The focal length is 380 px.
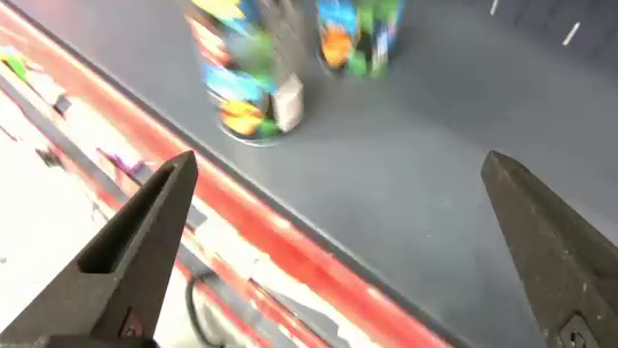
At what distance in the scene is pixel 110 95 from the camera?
0.331 meters

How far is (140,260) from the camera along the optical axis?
81mm

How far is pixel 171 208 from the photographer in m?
0.099

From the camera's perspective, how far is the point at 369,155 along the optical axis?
28.8 centimetres

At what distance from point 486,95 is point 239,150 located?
0.720 ft

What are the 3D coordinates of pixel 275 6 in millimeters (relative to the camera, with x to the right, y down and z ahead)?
(-18, -90, 200)

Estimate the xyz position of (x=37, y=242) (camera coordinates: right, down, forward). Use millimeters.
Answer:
(-894, 224, 1211)

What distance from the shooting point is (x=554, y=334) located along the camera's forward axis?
0.268ft

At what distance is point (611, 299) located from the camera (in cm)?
6.7

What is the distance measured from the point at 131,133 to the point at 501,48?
1.174 feet

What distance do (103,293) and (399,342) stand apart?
21.3 centimetres

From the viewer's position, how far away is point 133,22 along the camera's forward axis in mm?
380

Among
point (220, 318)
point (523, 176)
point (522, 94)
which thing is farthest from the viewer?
point (220, 318)

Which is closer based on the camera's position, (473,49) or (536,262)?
(536,262)

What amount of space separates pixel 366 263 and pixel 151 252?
0.175 metres

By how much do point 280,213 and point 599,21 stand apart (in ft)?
1.057

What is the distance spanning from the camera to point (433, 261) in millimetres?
243

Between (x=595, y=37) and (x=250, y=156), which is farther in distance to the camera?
(x=595, y=37)

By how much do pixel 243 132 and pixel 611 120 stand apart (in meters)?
0.310

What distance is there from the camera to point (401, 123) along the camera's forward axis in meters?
0.308

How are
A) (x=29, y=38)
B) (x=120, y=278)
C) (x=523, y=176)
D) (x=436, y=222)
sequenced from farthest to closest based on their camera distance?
(x=29, y=38) > (x=436, y=222) > (x=523, y=176) > (x=120, y=278)

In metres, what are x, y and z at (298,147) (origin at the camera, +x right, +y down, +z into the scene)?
(-0.009, -0.021, 0.290)

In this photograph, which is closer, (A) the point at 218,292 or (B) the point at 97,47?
(B) the point at 97,47
